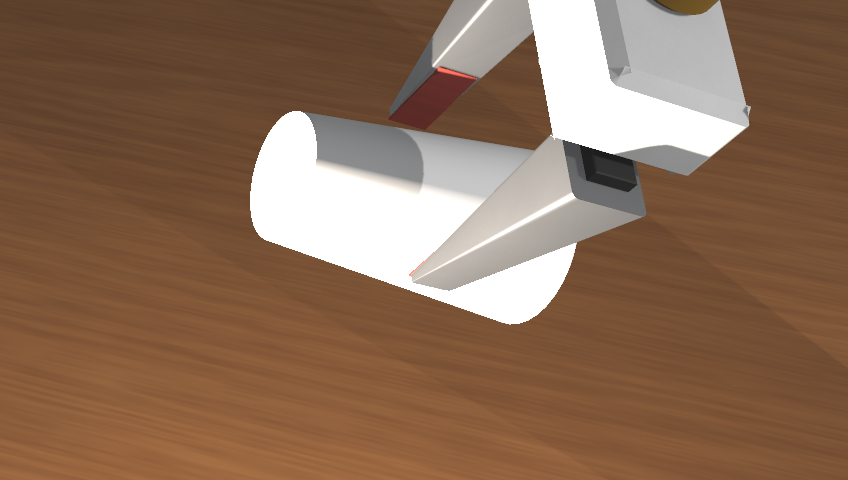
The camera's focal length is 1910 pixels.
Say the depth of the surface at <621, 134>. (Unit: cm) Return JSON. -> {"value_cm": 63.0}
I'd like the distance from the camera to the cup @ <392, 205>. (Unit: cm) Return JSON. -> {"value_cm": 71.7}
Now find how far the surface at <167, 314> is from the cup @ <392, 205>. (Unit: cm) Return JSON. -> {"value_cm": 56.8}
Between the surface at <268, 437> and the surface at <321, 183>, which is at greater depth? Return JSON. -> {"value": "surface at <268, 437>"}
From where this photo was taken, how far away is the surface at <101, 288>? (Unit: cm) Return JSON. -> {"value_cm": 128.1}
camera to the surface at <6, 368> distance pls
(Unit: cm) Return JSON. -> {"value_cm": 122.4}
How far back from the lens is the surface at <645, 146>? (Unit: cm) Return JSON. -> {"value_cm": 63.8}
